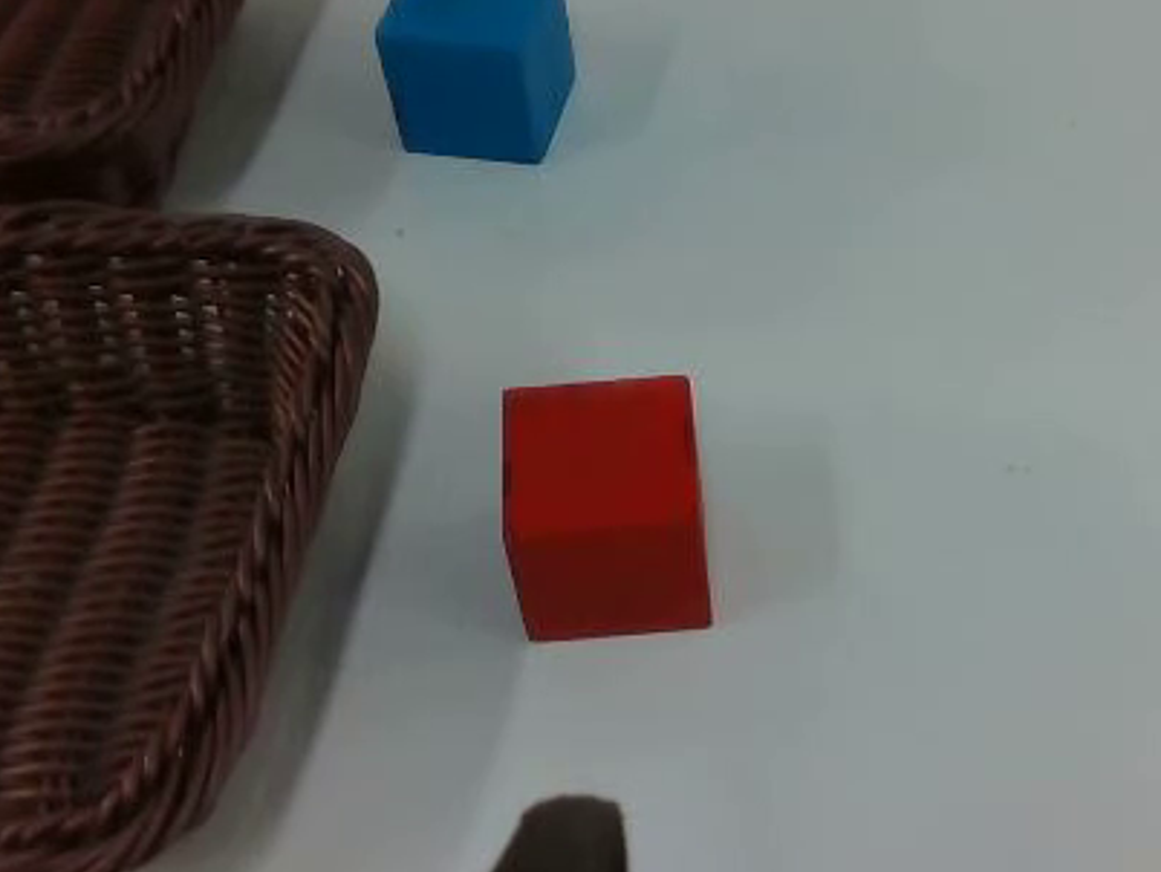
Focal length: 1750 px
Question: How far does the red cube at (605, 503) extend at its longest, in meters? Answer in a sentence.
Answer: I make the red cube at (605, 503) about 0.07m.

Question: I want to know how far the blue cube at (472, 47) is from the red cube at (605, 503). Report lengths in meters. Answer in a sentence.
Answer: The distance is about 0.19m.

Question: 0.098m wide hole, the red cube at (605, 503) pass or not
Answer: yes

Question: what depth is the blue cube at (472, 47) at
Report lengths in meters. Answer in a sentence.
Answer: I'd estimate 0.56m.

